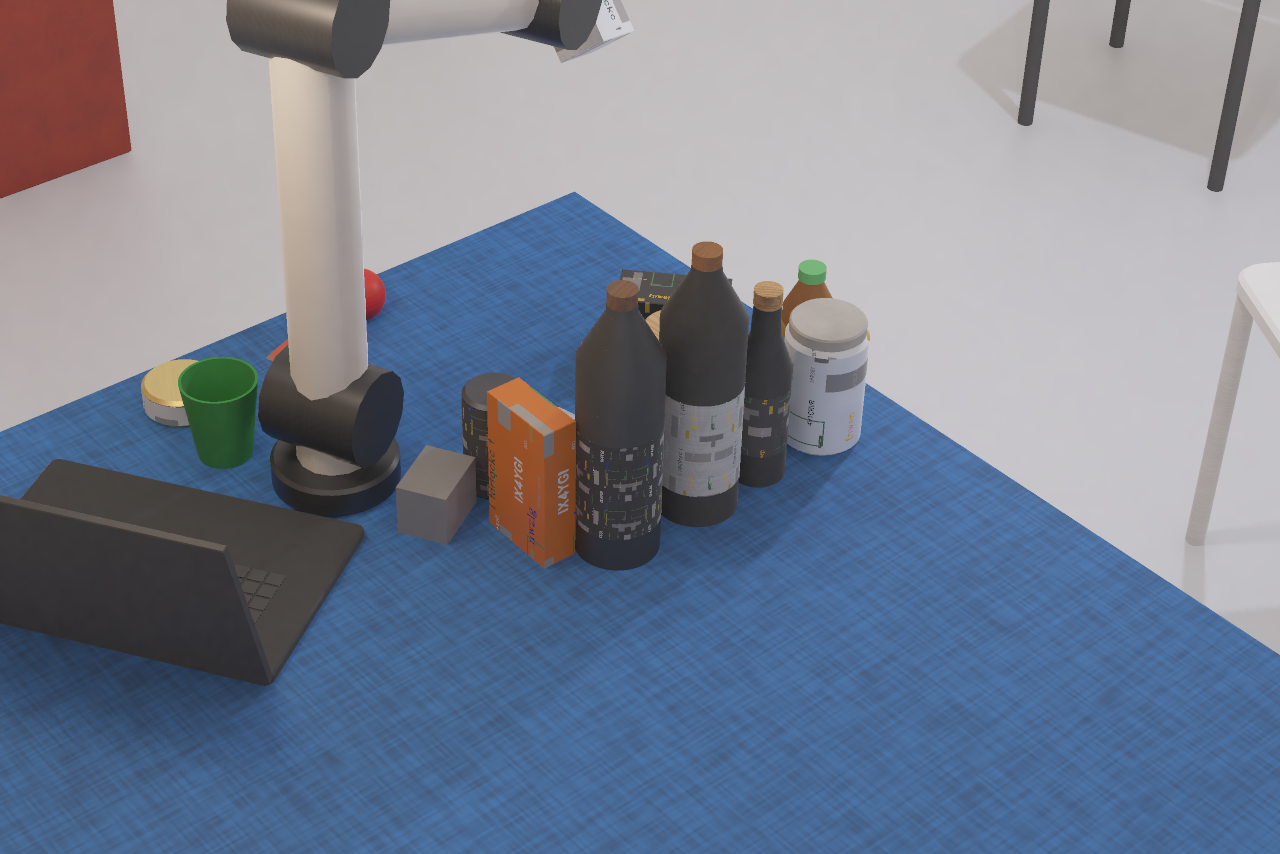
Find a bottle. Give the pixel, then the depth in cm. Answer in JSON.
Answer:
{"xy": [766, 391], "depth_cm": 240.0}

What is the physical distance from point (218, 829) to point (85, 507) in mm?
471

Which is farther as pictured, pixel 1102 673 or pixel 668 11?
pixel 668 11

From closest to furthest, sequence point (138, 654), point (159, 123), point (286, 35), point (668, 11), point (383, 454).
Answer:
point (286, 35), point (138, 654), point (383, 454), point (159, 123), point (668, 11)

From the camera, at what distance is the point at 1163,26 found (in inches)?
183.93

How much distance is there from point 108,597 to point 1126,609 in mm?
987

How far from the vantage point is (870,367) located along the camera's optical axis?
3.726 metres

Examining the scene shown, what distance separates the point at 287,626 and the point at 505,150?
2082mm

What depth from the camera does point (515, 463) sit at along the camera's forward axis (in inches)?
91.64

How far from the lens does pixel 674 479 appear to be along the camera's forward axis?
7.852ft

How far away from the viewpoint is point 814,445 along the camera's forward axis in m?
2.507

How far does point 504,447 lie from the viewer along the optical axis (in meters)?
2.333

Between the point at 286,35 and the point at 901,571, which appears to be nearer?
the point at 286,35

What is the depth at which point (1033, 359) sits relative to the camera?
3.753m

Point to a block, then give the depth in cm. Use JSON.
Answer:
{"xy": [436, 494], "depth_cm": 236.1}

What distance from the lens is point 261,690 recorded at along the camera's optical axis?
221.6cm

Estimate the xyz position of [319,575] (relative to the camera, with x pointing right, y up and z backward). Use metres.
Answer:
(-0.317, -0.147, -2.330)

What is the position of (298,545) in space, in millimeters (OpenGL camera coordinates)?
(-343, -119, -2366)

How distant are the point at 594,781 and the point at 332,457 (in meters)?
0.483
